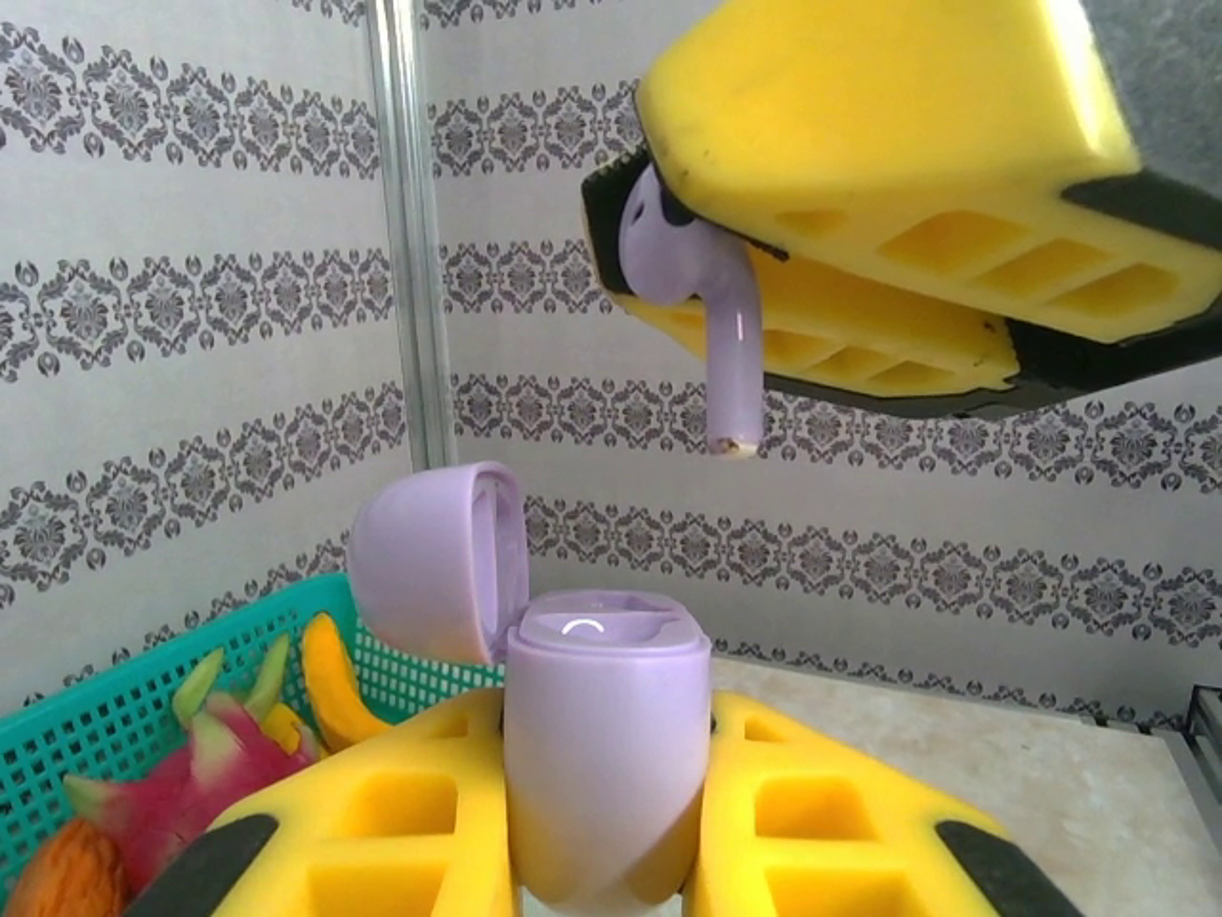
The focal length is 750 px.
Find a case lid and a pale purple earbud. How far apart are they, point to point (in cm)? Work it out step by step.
Case lid: pixel (440, 562), depth ~ 7.7 cm
Pale purple earbud: pixel (673, 266), depth ~ 8.1 cm
Offset across the image ~ 3.9 cm
Depth offset = 8.1 - 7.7 = 0.4 cm
Distance = sqrt(offset across the image**2 + depth offset**2) = sqrt(3.9**2 + 0.4**2) = 3.9 cm
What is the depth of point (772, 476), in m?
0.709
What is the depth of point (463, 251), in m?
0.767
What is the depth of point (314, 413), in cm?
68.9
